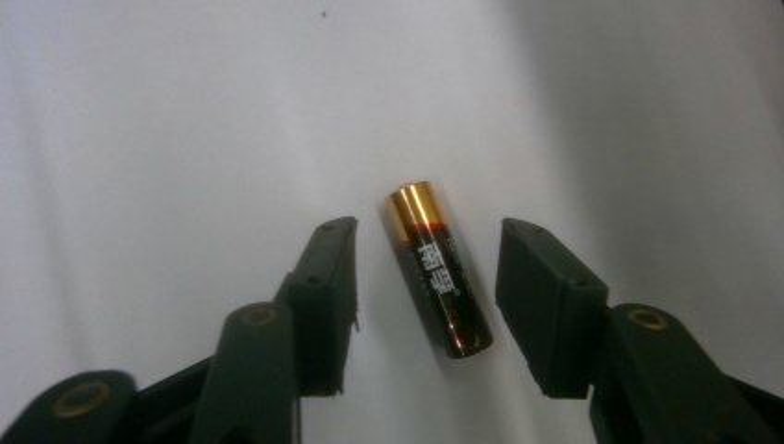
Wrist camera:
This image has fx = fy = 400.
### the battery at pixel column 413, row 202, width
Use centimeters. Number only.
1.2

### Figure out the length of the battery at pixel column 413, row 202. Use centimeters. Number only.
4.8

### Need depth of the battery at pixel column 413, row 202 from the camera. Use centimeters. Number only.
11.2

